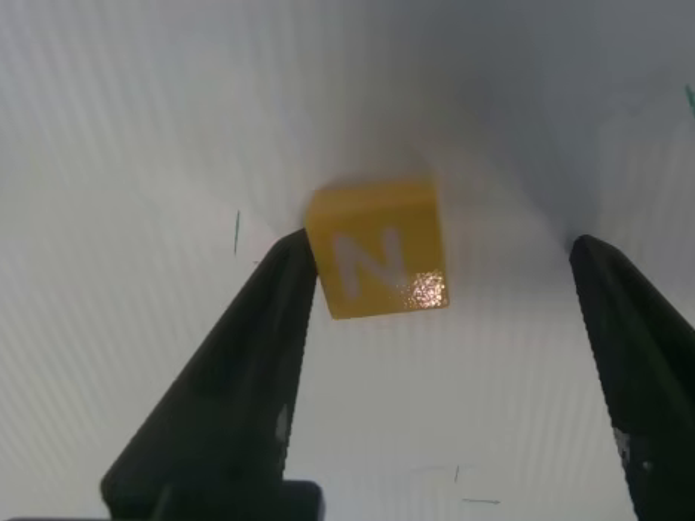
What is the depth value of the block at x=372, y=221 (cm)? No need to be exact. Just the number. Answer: 11
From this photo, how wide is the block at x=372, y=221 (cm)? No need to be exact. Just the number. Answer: 3
